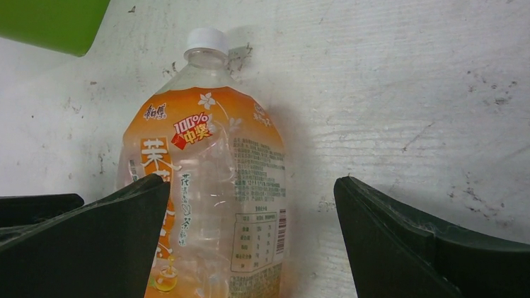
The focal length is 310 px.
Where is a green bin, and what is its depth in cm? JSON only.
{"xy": [41, 10], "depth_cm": 29.2}
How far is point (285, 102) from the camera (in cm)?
21.3
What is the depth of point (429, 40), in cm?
17.0
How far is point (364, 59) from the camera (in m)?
0.188
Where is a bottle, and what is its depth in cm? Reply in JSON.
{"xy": [202, 136], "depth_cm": 16.6}
